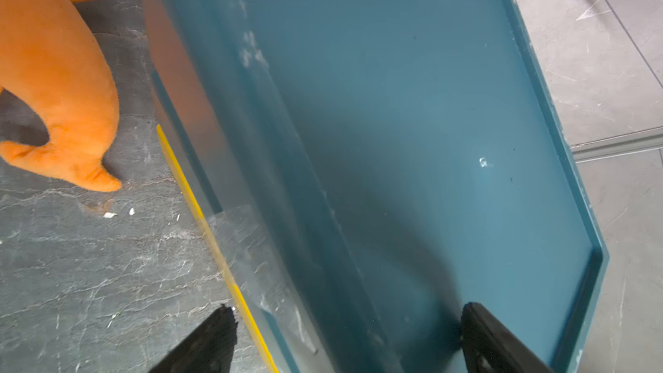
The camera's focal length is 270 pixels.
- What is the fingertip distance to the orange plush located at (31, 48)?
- 248 mm.
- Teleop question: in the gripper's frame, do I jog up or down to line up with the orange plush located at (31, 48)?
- Up.
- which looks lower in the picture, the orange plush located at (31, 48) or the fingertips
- The fingertips.
